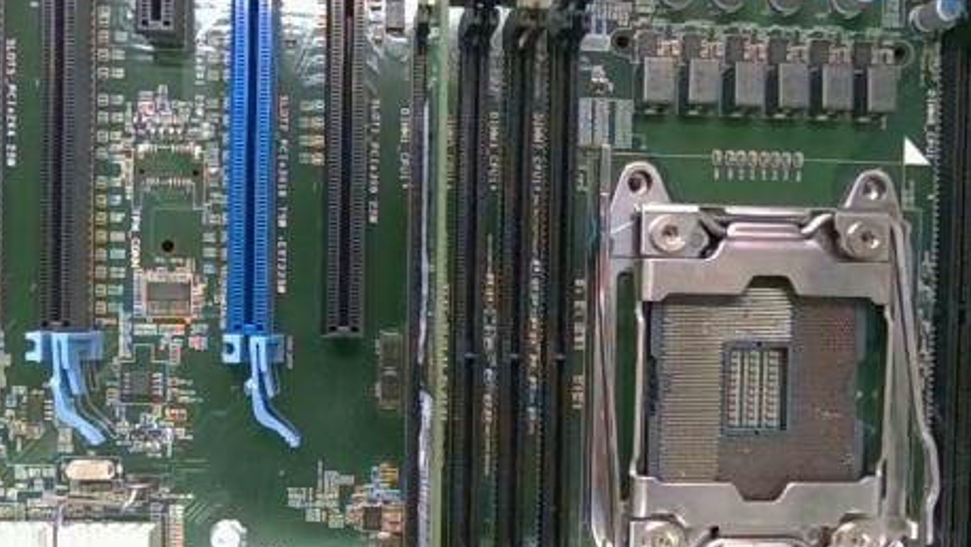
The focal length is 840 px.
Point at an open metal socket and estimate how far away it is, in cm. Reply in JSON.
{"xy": [764, 384], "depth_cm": 19.3}
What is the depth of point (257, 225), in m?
0.184
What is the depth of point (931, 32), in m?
0.195
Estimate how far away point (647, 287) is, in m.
0.187
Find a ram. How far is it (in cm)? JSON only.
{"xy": [429, 289], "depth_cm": 19.0}
